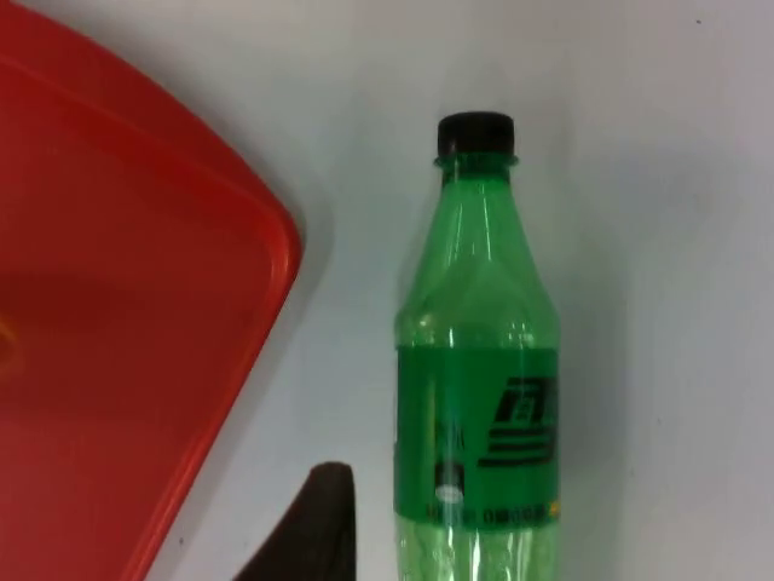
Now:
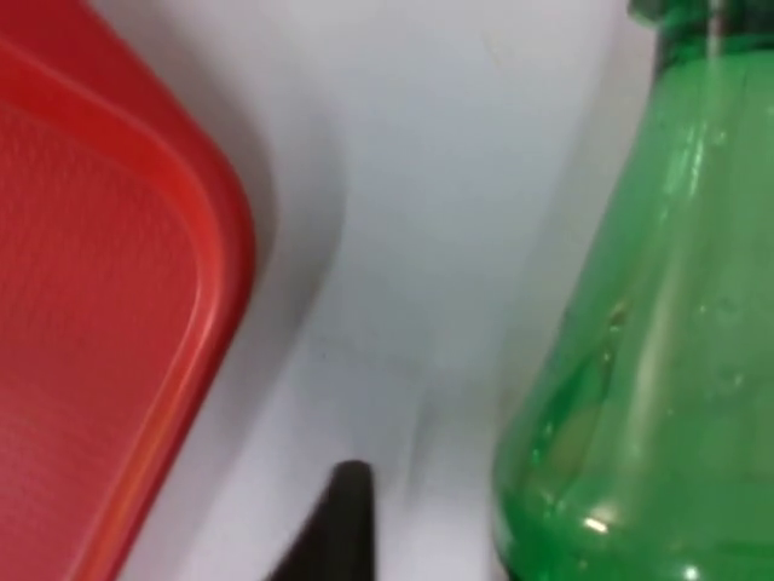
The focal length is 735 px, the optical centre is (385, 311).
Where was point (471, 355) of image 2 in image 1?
[397, 304]
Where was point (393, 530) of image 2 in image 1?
[364, 384]
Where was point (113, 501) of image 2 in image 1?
[237, 373]
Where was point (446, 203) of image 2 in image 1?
[386, 240]
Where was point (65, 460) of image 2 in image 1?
[215, 354]
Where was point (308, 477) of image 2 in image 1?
[326, 361]
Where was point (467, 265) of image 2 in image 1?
[395, 265]
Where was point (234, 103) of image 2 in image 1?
[294, 198]
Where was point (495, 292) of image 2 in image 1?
[407, 276]
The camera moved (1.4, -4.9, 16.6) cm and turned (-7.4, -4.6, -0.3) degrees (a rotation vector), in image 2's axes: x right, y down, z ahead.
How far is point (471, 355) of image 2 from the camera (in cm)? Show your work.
In image 1: (397, 304)
Lens distortion: small
With the camera's turn undone = (397, 304) rotated by (7.4, 4.6, 0.3) degrees = (457, 208)
Parallax in y = 208 - 355 = -147 px
Pixels from centre = 208 - 311 = -103 px
Depth = (focal length × move down - pixels from centre × move ahead) / parallax = (735 × (-4.9) - (-103) × 16.6) / (-147) = (-3601.5 - (-1709.8)) / (-147) = -1891.7 / (-147) = 12.9 cm
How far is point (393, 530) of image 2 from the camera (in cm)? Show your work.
In image 1: (364, 384)
Lens distortion: small
With the camera's turn undone = (364, 384) rotated by (7.4, 4.6, 0.3) degrees = (423, 289)
Parallax in y = 289 - 530 = -241 px
Pixels from centre = 289 - 311 = -22 px
Depth = (focal length × move down - pixels from centre × move ahead) / parallax = (735 × (-4.9) - (-22) × 16.6) / (-241) = (-3601.5 - (-365.2)) / (-241) = -3236.3 / (-241) = 13.4 cm
